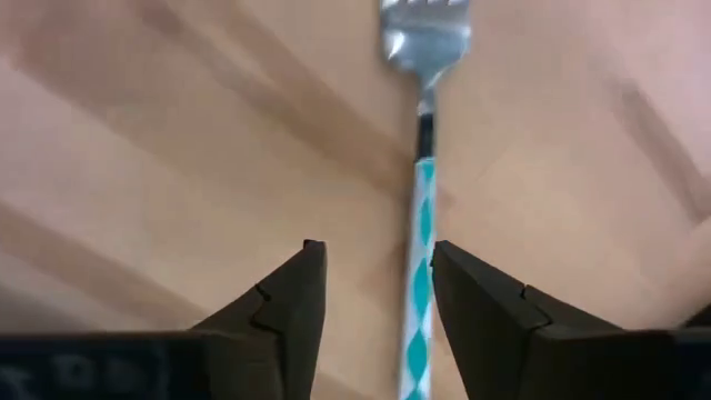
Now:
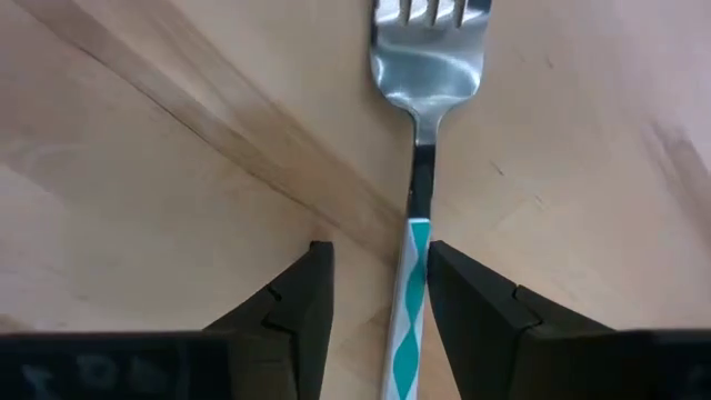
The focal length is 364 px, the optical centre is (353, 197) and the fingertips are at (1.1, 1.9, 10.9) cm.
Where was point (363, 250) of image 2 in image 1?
[380, 193]
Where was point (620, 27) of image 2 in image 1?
out of view
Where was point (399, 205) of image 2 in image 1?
[408, 152]
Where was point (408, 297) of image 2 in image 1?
[420, 227]
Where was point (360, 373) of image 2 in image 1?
[382, 305]
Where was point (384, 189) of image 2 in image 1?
[395, 138]
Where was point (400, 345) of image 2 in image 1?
[415, 272]
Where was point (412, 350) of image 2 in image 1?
[426, 279]
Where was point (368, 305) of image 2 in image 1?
[386, 241]
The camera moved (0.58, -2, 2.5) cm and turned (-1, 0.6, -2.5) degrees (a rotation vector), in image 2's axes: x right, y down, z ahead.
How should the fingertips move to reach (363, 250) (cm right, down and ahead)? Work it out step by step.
Match in image 1: (380, 193)
Lens distortion: small
With the camera's turn undone = (380, 193) rotated by (1, -0.6, 2.5) degrees = (376, 188)
Shift in y = 188 - 250 = -62 px
Pixels from centre = 188 - 197 = -9 px
Depth = (focal length * move down - pixels from centre * move ahead) / shift = (364 * (-2) - (-9) * 2.5) / (-62) = (-728 - (-22.5)) / (-62) = -705.5 / (-62) = 11.4 cm
Right of the camera = (x - centre x) * depth / focal length = (363 - 353) * 11.4 / 364 = 0.3 cm
Down from the camera = (y - centre y) * depth / focal length = (250 - 197) * 11.4 / 364 = 1.7 cm
Offset = (right, down, depth) - fingertips = (0.3, 1.7, 11.4) - (1.1, 1.9, 10.9) = (-0.8, -0.2, 0.5) cm
Would the fingertips close on that exact spot? maybe
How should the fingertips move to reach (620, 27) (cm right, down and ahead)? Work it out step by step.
Match in image 1: out of view, so can't triangulate
Estimated depth ≈ 9.3 cm
Right of the camera = (x - centre x) * depth / focal length = (620 - 353) * 9.3 / 364 = 6.8 cm
Down from the camera = (y - centre y) * depth / focal length = (27 - 197) * 9.3 / 364 = -4.3 cm
Offset = (right, down, depth) - fingertips = (6.8, -4.3, 9.3) - (1.1, 1.9, 10.9) = (5.7, -6.2, -1.6) cm
Would the fingertips close on that exact spot? no
